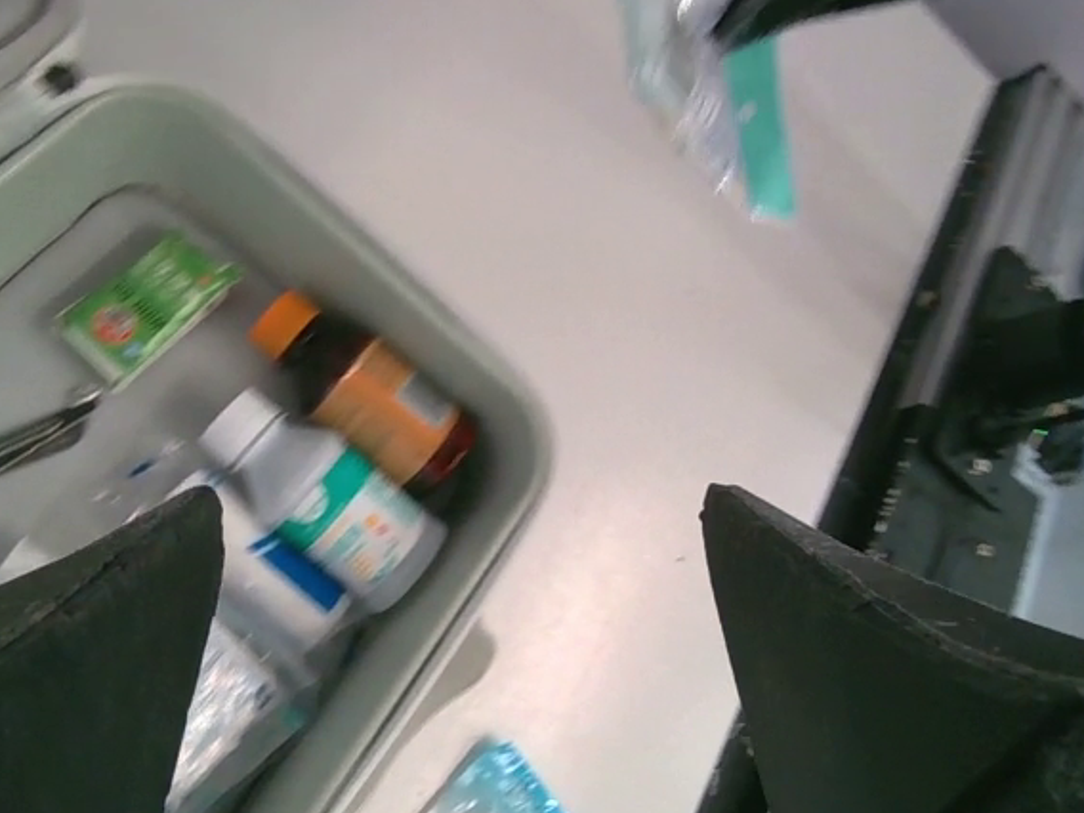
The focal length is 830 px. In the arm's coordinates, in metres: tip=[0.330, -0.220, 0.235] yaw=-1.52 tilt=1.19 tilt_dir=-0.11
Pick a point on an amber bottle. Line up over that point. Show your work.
Amber bottle: at (378, 405)
Where the gripper would land: (284, 577)
Gap right in the image ≈ 0.032 m
Gap up in the image ≈ 0.068 m
Image right, in the arm's axes = (cos(yaw), sin(yaw)) = (cos(-1.52), sin(-1.52)) = (0.051, -0.999)
Image up, in the arm's axes = (-sin(yaw), cos(yaw)) = (0.999, 0.051)
Move = gap right · image right + gap up · image up = 0.032 · (0.051, -0.999) + 0.068 · (0.999, 0.051) = (0.070, -0.029) m
New position = tip + move = (0.330, -0.220) + (0.070, -0.029) = (0.400, -0.249) m
Distance to move = √(0.070² + (-0.029)²) = 0.076 m
Already lined up (within 0.02 m)? 0.076 ≥ 0.02, so no
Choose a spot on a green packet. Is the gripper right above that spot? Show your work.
Green packet: at (145, 304)
Where the gripper would land: (284, 577)
Gap right in the image ≈ -0.060 m
Gap up in the image ≈ 0.106 m
Image right, in the arm's axes = (cos(yaw), sin(yaw)) = (cos(-1.52), sin(-1.52)) = (0.051, -0.999)
Image up, in the arm's axes = (-sin(yaw), cos(yaw)) = (0.999, 0.051)
Move = gap right · image right + gap up · image up = -0.060 · (0.051, -0.999) + 0.106 · (0.999, 0.051) = (0.103, 0.065) m
New position = tip + move = (0.330, -0.220) + (0.103, 0.065) = (0.433, -0.155) m
Distance to move = √(0.103² + 0.065²) = 0.122 m
Lined up (within 0.02 m)? 0.122 ≥ 0.02, so no
